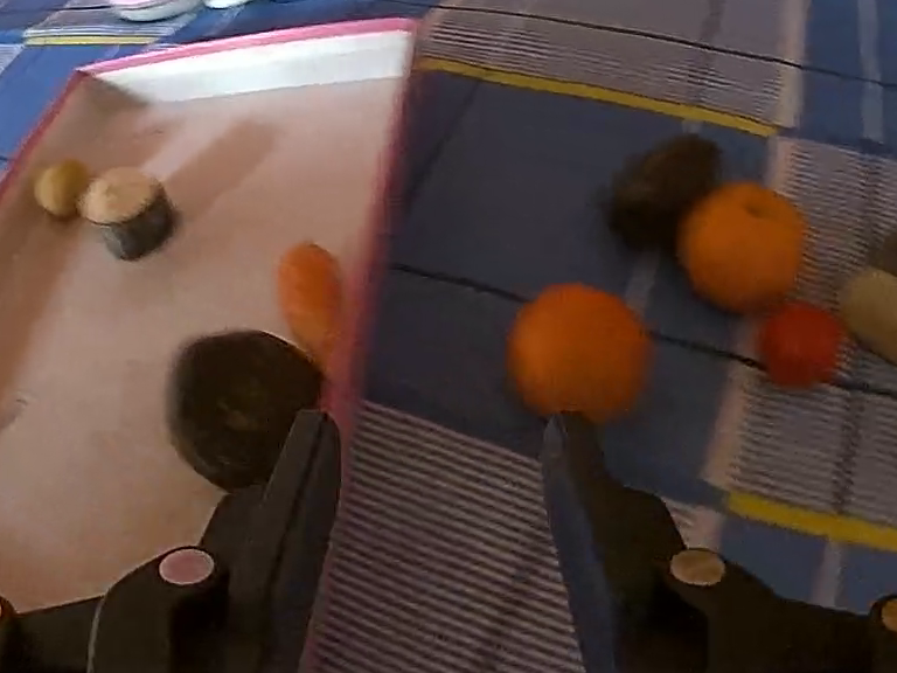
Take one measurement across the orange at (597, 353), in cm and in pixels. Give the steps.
Physical size ≈ 3.8 cm
Endpoints: (508, 344), (648, 359)
Size in pixels = √((648 - 508)² + (359 - 344)²) = 141 px
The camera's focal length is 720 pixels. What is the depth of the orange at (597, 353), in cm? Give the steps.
Depth = focal length × physical size / size in pixels = 720 × 3.8 / 141 = 19.4 cm
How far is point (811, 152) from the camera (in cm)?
25.2
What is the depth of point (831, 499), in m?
0.17
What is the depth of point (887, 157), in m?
0.24
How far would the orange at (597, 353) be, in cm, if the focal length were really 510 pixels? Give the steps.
Depth = focal length × physical size / size in pixels = 510 × 3.8 / 141 = 13.7 cm
